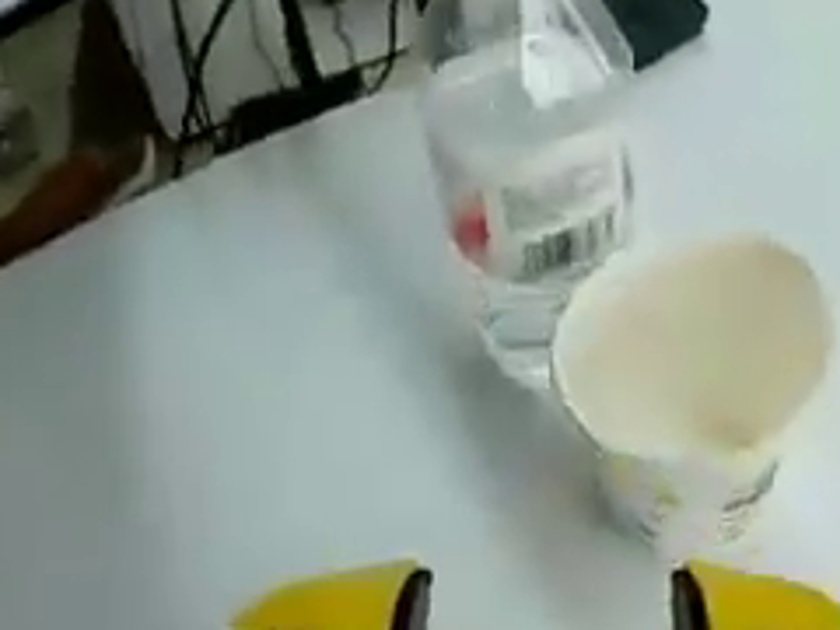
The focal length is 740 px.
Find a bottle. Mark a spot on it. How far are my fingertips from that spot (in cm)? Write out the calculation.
Where the fingertips would meet: pixel (592, 522), depth: about 12.8 cm
Bottle: pixel (530, 57), depth: about 17.1 cm
Ahead = object depth - fingertip depth = 17.1 - 12.8 = 4.3 cm
Right of the fingertips: about -1.1 cm
Down from the fingertips: about -9.4 cm
Distance = sqrt(ahead^2 + right^2 + down^2) = sqrt(4.3^2 + (-1.1)^2 + (-9.4)^2) = 10.4 cm
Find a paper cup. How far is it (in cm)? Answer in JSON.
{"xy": [691, 348], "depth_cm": 19.4}
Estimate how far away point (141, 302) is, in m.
0.315
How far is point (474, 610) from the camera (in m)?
0.203
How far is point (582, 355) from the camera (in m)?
0.176
